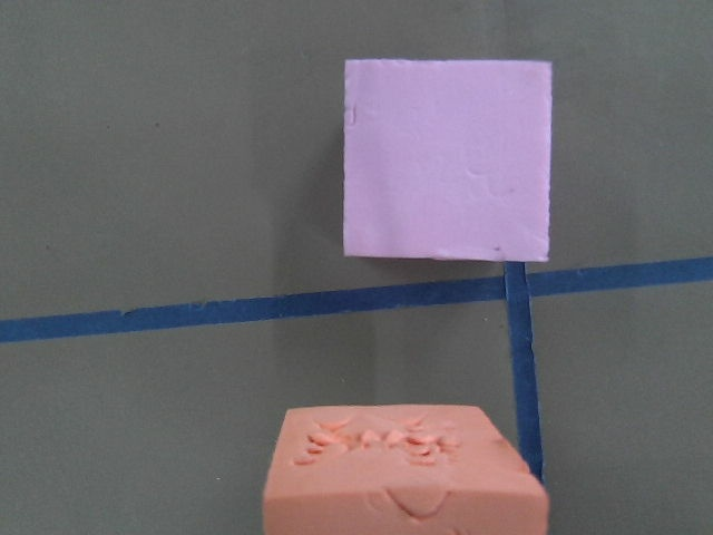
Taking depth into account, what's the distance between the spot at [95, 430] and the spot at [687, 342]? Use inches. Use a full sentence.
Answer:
Measured point to point, the spot at [95, 430] and the spot at [687, 342] are 10.0 inches apart.
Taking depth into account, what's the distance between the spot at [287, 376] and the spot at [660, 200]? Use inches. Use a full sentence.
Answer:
Measured point to point, the spot at [287, 376] and the spot at [660, 200] are 6.7 inches apart.
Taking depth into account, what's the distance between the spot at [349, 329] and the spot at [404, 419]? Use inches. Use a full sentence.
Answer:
Measured point to point, the spot at [349, 329] and the spot at [404, 419] are 3.0 inches apart.
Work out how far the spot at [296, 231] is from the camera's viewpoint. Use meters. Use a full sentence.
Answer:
The estimated depth of the spot at [296, 231] from the camera is 0.216 meters.
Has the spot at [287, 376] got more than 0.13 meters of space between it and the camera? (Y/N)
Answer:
Y.
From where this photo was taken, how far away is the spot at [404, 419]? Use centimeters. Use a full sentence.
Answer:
Along the camera's viewing axis, the spot at [404, 419] is 14.4 centimeters out.
